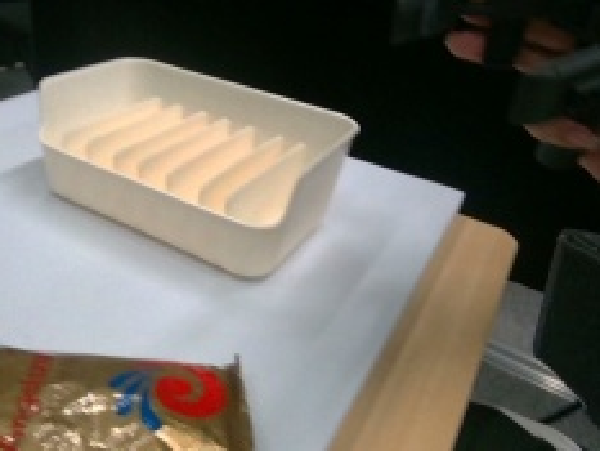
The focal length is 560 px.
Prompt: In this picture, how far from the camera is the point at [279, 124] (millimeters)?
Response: Approx. 476 millimeters

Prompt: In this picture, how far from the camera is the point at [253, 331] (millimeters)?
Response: Approx. 356 millimeters

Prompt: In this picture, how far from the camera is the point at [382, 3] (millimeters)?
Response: Approx. 1111 millimeters

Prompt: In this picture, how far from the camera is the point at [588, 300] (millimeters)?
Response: Approx. 84 millimeters

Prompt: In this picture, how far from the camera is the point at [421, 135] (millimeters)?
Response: Approx. 1124 millimeters

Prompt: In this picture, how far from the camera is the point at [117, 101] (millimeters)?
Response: Approx. 503 millimeters

